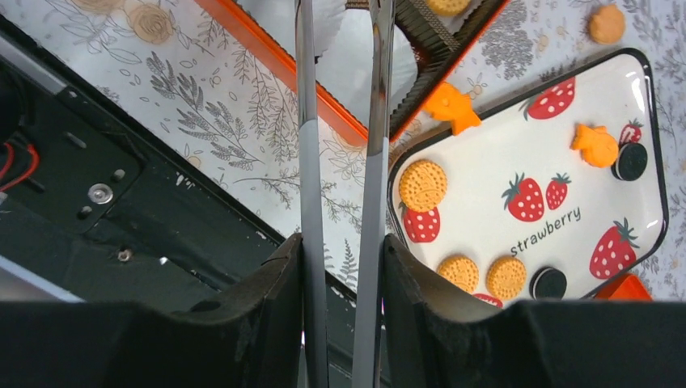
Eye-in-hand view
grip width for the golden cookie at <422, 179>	4.8 centimeters
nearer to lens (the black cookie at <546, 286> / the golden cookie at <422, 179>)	the golden cookie
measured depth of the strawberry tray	39.6 centimeters
